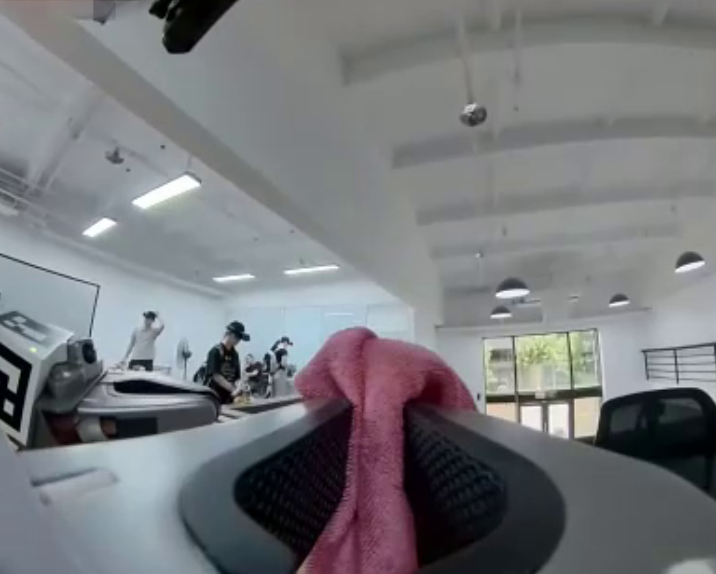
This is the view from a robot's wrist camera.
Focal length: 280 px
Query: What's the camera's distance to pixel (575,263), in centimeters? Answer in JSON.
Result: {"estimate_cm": 515.6}
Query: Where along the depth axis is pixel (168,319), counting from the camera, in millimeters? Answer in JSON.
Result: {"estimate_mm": 5542}
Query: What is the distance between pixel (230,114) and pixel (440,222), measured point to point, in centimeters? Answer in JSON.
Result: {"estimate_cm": 386.3}
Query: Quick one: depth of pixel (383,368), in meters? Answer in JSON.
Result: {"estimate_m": 0.106}
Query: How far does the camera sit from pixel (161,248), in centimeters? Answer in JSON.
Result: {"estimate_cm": 542.8}
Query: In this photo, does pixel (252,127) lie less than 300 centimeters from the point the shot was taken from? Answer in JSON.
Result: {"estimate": true}
